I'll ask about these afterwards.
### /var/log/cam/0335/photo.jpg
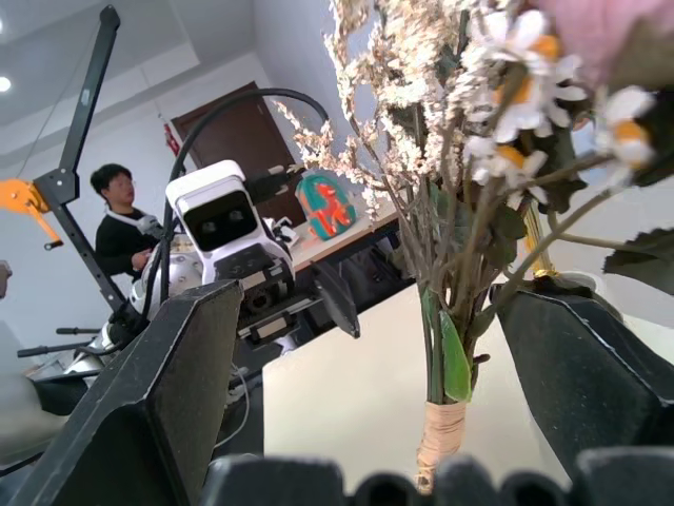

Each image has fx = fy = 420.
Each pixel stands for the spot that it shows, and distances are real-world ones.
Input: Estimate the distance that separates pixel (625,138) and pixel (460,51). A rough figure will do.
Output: 42mm
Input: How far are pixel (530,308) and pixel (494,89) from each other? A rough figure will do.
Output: 48mm
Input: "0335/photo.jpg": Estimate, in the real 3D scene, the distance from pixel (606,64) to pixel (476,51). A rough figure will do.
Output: 30mm
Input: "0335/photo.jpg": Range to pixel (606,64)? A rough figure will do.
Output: 91mm
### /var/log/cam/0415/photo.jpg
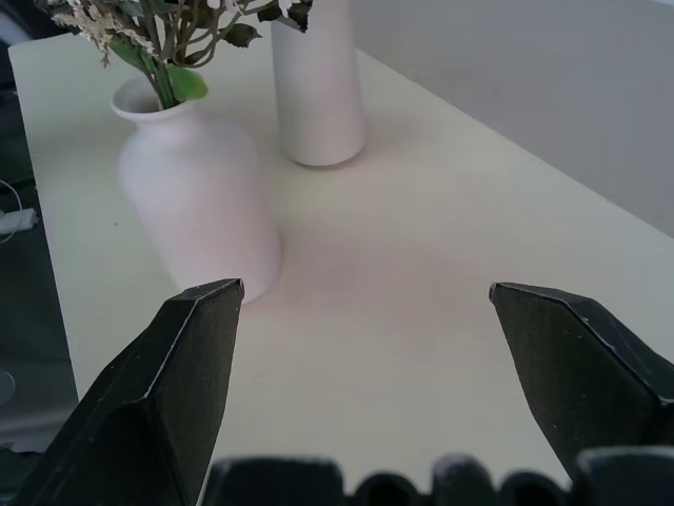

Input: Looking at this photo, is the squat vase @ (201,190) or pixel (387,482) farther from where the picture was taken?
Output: the squat vase @ (201,190)
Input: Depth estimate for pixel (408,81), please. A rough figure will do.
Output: 472mm
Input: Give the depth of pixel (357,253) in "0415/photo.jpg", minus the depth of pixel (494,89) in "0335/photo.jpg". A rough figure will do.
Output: 221mm
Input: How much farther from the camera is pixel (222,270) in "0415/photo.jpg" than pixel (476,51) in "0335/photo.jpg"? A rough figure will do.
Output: 161mm
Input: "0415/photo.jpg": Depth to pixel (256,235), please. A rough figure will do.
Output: 253mm
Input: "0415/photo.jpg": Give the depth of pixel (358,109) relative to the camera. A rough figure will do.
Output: 357mm
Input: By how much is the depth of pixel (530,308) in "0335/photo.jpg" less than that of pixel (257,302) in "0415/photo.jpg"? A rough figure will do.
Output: 201mm
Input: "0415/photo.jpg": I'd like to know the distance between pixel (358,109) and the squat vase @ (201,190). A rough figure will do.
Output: 194mm
